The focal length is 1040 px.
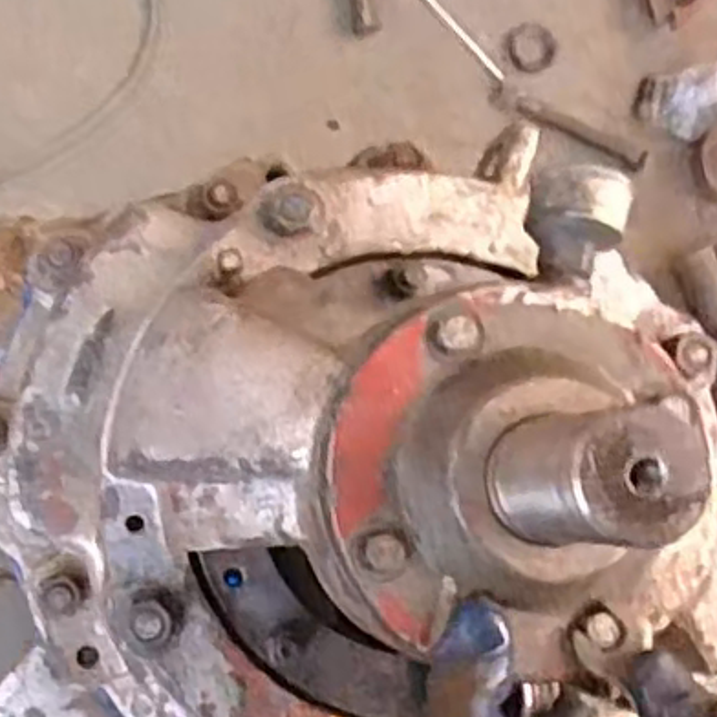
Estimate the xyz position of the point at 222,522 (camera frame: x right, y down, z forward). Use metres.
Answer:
(-0.063, 0.075, 0.470)

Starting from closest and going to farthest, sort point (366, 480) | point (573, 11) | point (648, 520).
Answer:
1. point (648, 520)
2. point (366, 480)
3. point (573, 11)

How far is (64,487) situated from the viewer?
0.543m

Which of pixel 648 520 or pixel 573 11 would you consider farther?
pixel 573 11

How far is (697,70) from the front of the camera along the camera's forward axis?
4.836ft

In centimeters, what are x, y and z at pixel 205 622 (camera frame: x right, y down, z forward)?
(-7.9, 13.7, 52.6)

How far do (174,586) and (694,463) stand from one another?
28.3cm

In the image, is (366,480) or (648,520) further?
(366,480)

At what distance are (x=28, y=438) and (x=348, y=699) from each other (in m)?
0.218

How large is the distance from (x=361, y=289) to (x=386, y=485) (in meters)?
0.182

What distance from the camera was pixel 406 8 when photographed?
1.454 meters

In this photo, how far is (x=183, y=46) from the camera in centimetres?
139.6

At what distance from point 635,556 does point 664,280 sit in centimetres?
108.0

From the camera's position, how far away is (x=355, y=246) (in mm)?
572

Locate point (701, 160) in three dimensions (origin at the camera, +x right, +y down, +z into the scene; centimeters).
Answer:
(44.1, -25.9, 147.8)

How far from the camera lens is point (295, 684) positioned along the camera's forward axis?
1.727 ft

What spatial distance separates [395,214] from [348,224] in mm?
26

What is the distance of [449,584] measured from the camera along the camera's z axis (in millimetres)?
417

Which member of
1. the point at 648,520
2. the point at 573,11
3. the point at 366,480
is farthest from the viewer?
the point at 573,11

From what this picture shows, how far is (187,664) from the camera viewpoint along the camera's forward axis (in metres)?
0.522

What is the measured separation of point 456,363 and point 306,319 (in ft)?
0.279

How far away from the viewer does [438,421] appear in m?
0.422
